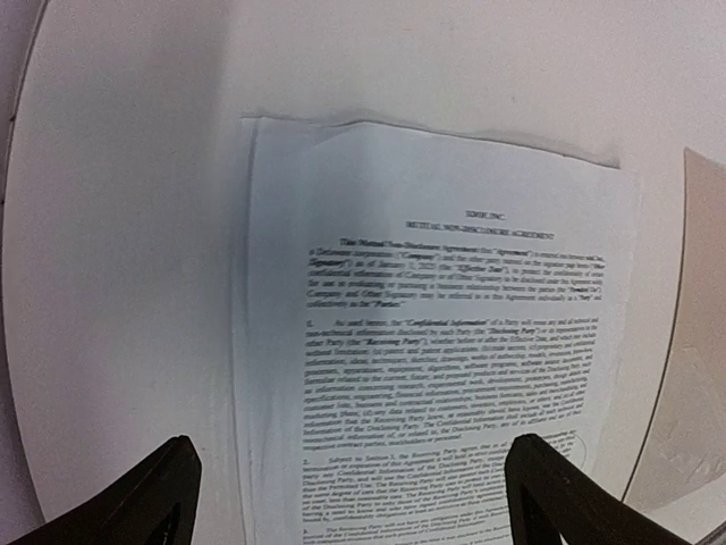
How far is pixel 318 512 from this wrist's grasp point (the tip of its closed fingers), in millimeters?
112

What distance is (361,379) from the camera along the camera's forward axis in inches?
6.79

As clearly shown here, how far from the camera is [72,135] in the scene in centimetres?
14.3

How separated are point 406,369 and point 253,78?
0.151 m

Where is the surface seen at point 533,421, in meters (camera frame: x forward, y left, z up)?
(0.189, -0.102, -0.087)

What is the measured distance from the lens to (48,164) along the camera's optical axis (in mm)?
142

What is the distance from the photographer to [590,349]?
0.193 m

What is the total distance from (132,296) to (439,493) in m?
0.186

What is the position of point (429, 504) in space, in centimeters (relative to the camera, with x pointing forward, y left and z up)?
(18.4, -4.3, -13.2)

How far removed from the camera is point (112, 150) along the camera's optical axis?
14.7cm

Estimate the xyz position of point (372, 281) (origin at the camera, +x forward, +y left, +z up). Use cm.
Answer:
(17.0, -0.9, -0.6)

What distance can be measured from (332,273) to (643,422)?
25.0 cm

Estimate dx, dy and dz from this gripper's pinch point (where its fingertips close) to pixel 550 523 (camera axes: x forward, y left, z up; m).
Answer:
(-0.018, -0.052, -0.014)

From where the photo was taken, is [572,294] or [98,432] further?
[572,294]

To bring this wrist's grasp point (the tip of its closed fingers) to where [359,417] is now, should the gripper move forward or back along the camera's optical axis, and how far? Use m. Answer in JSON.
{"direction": "forward", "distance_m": 0.081}

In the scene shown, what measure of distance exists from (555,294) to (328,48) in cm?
16.8

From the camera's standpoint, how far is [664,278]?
0.202 m

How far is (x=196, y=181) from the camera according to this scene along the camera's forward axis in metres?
0.155

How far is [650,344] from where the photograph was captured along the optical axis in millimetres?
203

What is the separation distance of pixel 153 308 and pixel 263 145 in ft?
0.283

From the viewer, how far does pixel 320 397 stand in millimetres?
169

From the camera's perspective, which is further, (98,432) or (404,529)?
(404,529)

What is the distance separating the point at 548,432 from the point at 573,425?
0.067ft

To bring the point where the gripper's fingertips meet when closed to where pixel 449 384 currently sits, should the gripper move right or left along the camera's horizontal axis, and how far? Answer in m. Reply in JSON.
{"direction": "right", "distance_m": 0.048}
